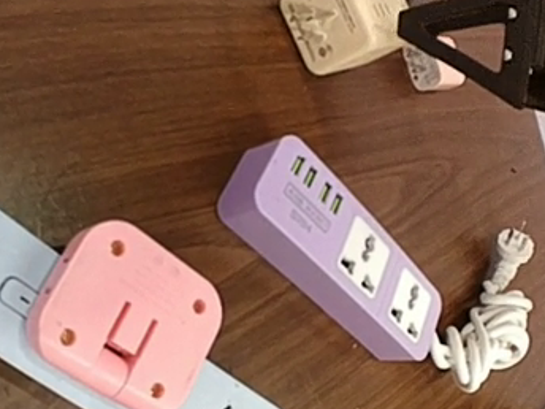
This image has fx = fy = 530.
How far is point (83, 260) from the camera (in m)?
0.178
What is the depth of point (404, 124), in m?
0.365
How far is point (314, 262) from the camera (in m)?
0.259
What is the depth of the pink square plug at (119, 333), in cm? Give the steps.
True size ≈ 5.7 cm
Endpoints: (88, 386), (168, 252)
Size in the image = √((168 − 88)² + (386 − 252)²) = 156 px
Depth = focal length × true size / size in the image = 530 × 5.7 / 156 = 19.4 cm
